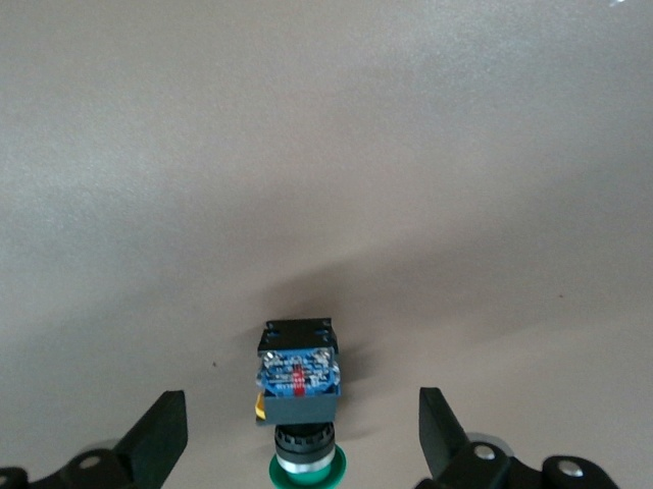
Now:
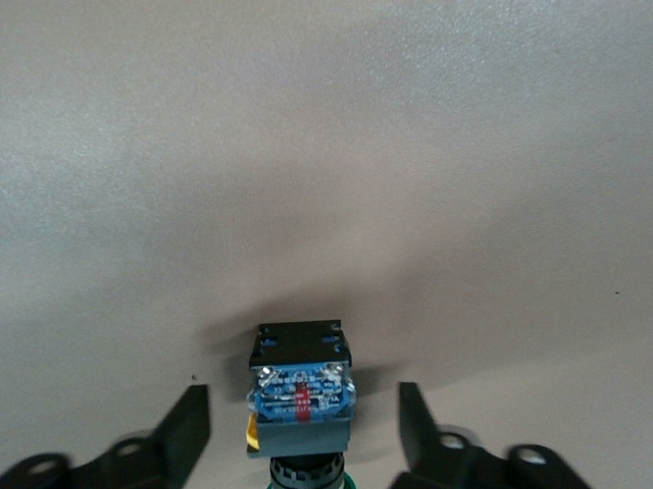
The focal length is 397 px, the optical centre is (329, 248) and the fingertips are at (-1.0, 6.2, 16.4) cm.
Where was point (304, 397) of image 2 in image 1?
[299, 376]
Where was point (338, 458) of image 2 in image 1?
[329, 428]
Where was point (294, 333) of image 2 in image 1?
[293, 327]
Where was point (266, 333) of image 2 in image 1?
[271, 328]
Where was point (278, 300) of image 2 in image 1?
[281, 301]
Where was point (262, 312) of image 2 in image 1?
[269, 311]
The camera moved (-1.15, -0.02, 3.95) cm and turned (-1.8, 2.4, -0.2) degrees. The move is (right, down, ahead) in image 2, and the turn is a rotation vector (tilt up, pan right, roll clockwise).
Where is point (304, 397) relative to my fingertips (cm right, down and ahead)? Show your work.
Same point in image 1: (299, 376)
Lens distortion: small
Without the rotation = (299, 376) rotated by (1.8, -2.4, 0.2) degrees = (282, 363)
Parallax in y = 363 - 397 = -34 px
Pixels from centre = 363 - 248 = 115 px
Depth = (focal length × move down - pixels from centre × move ahead) / parallax = (397 × (-0.02) - 115 × 3.95) / (-34) = (-7.94 - 454.25) / (-34) = -462.19 / (-34) = 13.6 cm
Right of the camera = (x - centre x) × depth / focal length = (304 - 329) × 13.6 / 397 = -0.9 cm
Down from the camera = (y - centre y) × depth / focal length = (397 - 248) × 13.6 / 397 = 5.1 cm
Offset = (right, down, depth) - fingertips = (-0.9, 5.1, 13.6) - (-1.0, 6.2, 16.4) = (0.1, -1.1, -2.8) cm
Between the fingers? maybe
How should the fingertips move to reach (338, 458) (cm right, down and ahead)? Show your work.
Same point in image 1: (329, 428)
Lens distortion: small
Without the rotation = (329, 428) rotated by (1.8, -2.4, 0.2) degrees = (312, 413)
Parallax in y = 413 - 458 = -45 px
Pixels from centre = 413 - 248 = 165 px
Depth = (focal length × move down - pixels from centre × move ahead) / parallax = (397 × (-0.02) - 165 × 3.95) / (-45) = (-7.94 - 651.75) / (-45) = -659.69 / (-45) = 14.7 cm
Right of the camera = (x - centre x) × depth / focal length = (338 - 329) × 14.7 / 397 = 0.3 cm
Down from the camera = (y - centre y) × depth / focal length = (458 - 248) × 14.7 / 397 = 7.8 cm
Offset = (right, down, depth) - fingertips = (0.3, 7.8, 14.7) - (-1.0, 6.2, 16.4) = (1.3, 1.6, -1.7) cm
Between the fingers? maybe
